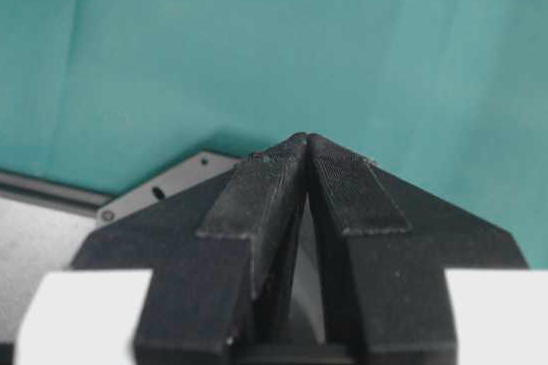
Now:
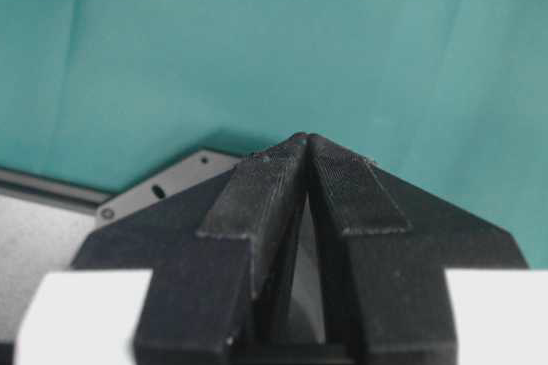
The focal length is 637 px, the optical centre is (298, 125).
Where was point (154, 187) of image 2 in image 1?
[154, 188]
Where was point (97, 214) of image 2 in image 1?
[97, 216]
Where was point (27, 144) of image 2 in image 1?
[27, 146]
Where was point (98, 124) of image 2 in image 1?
[98, 126]
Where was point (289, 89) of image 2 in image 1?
[289, 90]
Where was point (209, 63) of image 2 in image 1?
[209, 65]
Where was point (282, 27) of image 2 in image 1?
[282, 29]
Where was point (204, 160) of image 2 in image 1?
[204, 161]
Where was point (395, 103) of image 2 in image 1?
[394, 104]
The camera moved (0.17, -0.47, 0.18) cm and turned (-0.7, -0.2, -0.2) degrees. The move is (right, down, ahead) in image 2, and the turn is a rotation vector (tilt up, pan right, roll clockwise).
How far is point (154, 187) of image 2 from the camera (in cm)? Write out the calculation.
In image 1: (154, 188)
Lens distortion: small
Corrected for the turn = (154, 188) rotated by (0.7, 0.2, 0.2) degrees = (156, 180)
Parallax in y = 180 - 187 = -7 px, too small to triangulate
Estimated depth ≈ 45.0 cm
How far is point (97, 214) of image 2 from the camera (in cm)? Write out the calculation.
In image 1: (97, 216)
Lens distortion: small
Corrected for the turn = (97, 216) rotated by (0.7, 0.2, 0.2) degrees = (99, 207)
Parallax in y = 207 - 214 = -7 px, too small to triangulate
Estimated depth ≈ 44.8 cm
